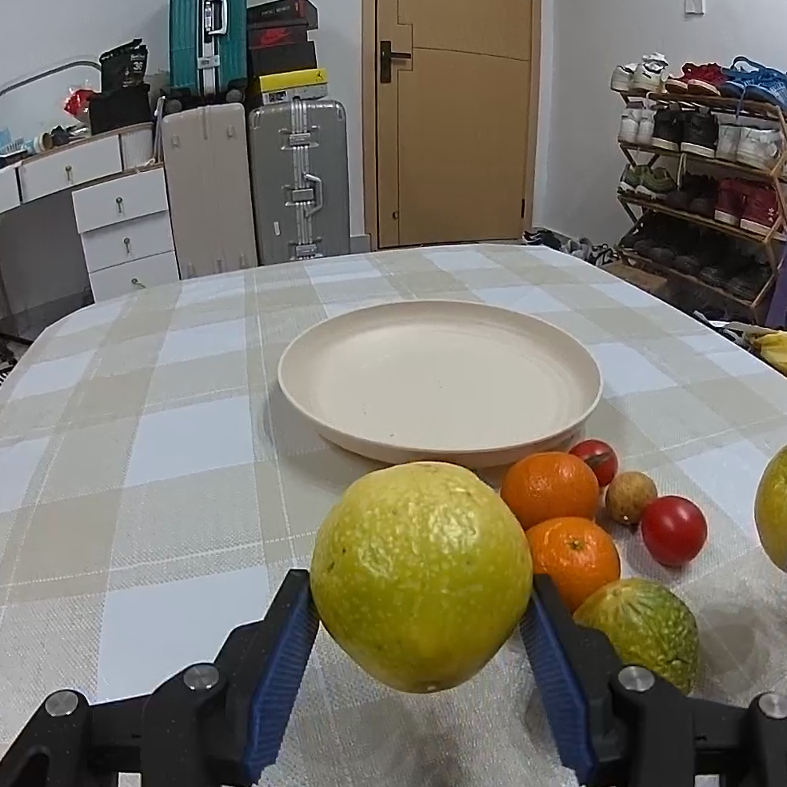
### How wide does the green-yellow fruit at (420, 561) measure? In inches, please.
approximately 2.0 inches

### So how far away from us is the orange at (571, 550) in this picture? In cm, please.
approximately 17.7 centimetres

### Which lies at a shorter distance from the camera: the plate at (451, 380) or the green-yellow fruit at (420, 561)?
the green-yellow fruit

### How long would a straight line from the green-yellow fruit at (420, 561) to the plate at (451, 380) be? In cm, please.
approximately 26.6 centimetres

